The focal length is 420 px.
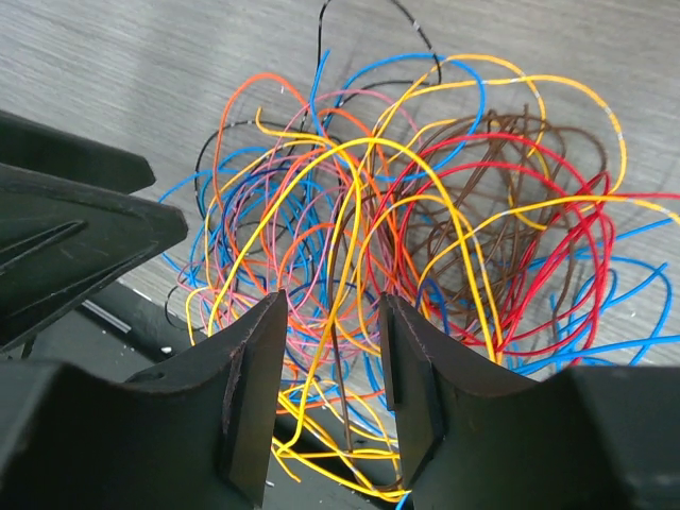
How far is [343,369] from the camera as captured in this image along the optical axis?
263mm

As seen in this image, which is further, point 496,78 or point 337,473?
point 337,473

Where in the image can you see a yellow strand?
(345, 287)

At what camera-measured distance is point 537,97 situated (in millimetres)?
220

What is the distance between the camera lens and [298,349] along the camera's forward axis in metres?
0.271

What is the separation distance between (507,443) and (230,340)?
0.066m

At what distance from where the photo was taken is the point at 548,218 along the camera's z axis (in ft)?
0.713

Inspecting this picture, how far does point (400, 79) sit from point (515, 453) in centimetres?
23.1

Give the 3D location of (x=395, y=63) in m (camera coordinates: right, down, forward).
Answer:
(0.032, -0.112, 0.242)

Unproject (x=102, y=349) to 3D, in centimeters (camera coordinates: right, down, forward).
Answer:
(-18.8, 7.4, 32.4)

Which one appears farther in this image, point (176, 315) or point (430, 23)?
point (176, 315)

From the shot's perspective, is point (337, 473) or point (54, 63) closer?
point (337, 473)

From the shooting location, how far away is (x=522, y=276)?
0.225 metres

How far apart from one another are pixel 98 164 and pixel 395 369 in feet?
0.567

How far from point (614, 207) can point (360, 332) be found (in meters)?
0.154

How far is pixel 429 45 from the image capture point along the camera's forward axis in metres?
0.235

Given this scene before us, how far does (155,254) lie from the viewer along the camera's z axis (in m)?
0.160

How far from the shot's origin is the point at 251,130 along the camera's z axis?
10.74 inches
